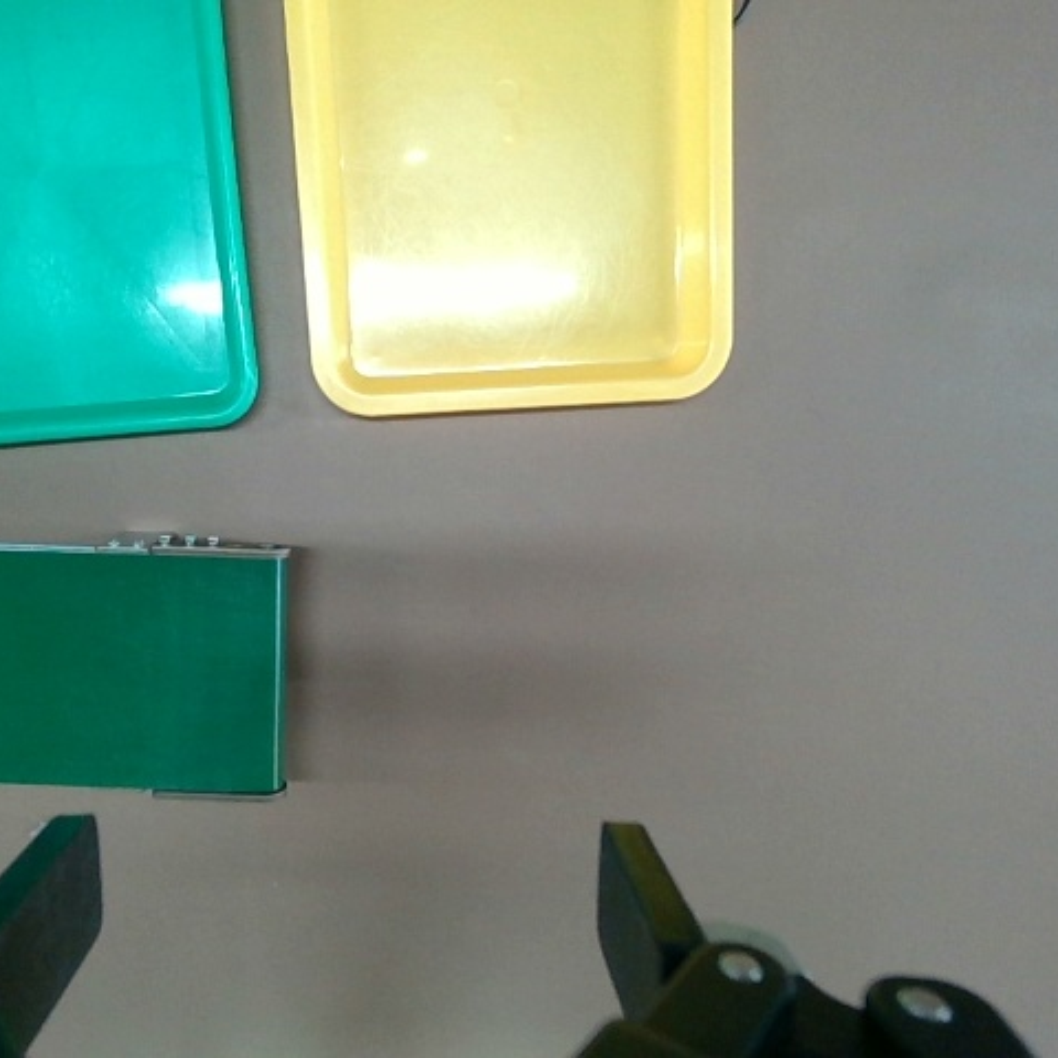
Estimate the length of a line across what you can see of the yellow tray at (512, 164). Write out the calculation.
Actual span ≈ 26.3 cm
Edge pixels: (303, 208), (730, 208)
Span in pixels = 730 − 303 = 427 px
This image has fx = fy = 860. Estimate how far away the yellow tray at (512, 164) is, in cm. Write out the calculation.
Depth = focal length × actual span ÷ span in pixels = 860 × 26.3 ÷ 427 = 53.0 cm
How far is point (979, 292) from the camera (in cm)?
55.1
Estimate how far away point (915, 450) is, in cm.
56.6
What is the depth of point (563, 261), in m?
0.548
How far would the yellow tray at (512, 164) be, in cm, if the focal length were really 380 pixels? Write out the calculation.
Depth = focal length × actual span ÷ span in pixels = 380 × 26.3 ÷ 427 = 23.4 cm
